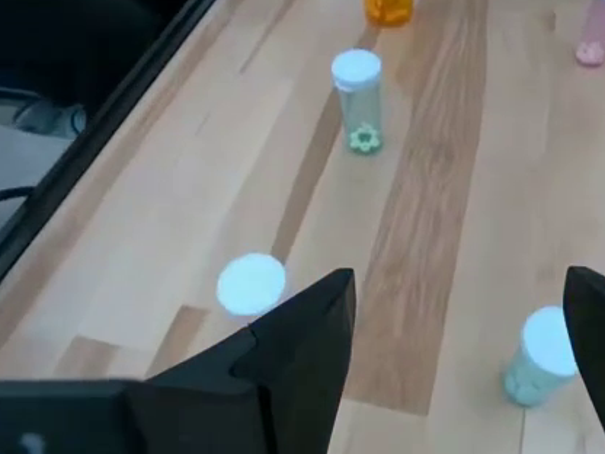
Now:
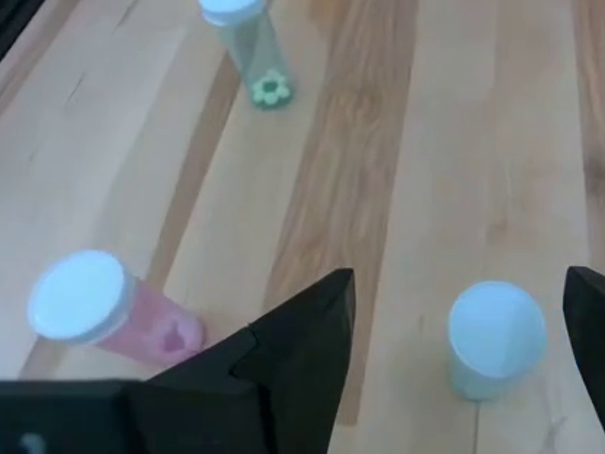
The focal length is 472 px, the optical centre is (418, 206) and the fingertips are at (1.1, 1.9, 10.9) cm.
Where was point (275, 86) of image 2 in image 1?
[369, 137]
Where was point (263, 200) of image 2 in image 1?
[357, 228]
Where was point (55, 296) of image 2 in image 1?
[238, 285]
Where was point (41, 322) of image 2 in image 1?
[227, 302]
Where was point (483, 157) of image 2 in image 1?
[535, 212]
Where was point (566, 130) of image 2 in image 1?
[604, 196]
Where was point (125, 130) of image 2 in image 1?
[244, 160]
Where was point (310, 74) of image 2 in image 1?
[396, 130]
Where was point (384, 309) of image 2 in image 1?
[452, 327]
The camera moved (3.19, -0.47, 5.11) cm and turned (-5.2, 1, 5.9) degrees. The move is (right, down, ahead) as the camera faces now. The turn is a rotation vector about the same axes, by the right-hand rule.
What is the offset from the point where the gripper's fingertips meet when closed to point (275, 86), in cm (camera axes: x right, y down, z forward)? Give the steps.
Same point in image 1: (369, 137)
Lens distortion: small
Corrected for the turn = (369, 137) rotated by (5.2, -1, -5.9) degrees = (351, 98)
Shift in x = 351 - 275 = 76 px
Pixels from centre = 351 - 418 = -67 px
Depth = (focal length * move right - pixels from centre * move ahead) / shift = (472 * 3.19 - (-67) * 5.11) / 76 = (1505.68 - (-342.37)) / 76 = 1848.05 / 76 = 24.3 cm
Right of the camera = (x - centre x) * depth / focal length = (275 - 418) * 24.3 / 472 = -7.4 cm
Down from the camera = (y - centre y) * depth / focal length = (86 - 206) * 24.3 / 472 = -6.2 cm
From the fingertips = (right, down, depth) - fingertips = (-7.4, -6.2, 24.3) - (1.1, 1.9, 10.9) = (-8.5, -8.1, 13.4) cm
If I closed now, would that point be between the fingertips? no
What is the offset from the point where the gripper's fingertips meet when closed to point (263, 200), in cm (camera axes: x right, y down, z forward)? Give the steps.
Same point in image 1: (357, 228)
Lens distortion: small
Corrected for the turn = (357, 228) rotated by (5.2, -1, -5.9) degrees = (349, 192)
Shift in x = 349 - 263 = 86 px
Pixels from centre = 349 - 418 = -69 px
Depth = (focal length * move right - pixels from centre * move ahead) / shift = (472 * 3.19 - (-69) * 5.11) / 86 = (1505.68 - (-352.59)) / 86 = 1858.27 / 86 = 21.6 cm
Right of the camera = (x - centre x) * depth / focal length = (263 - 418) * 21.6 / 472 = -7.1 cm
Down from the camera = (y - centre y) * depth / focal length = (200 - 206) * 21.6 / 472 = -0.3 cm
From the fingertips = (right, down, depth) - fingertips = (-7.1, -0.3, 21.6) - (1.1, 1.9, 10.9) = (-8.2, -2.2, 10.7) cm
If I closed now, would that point be between the fingertips? no
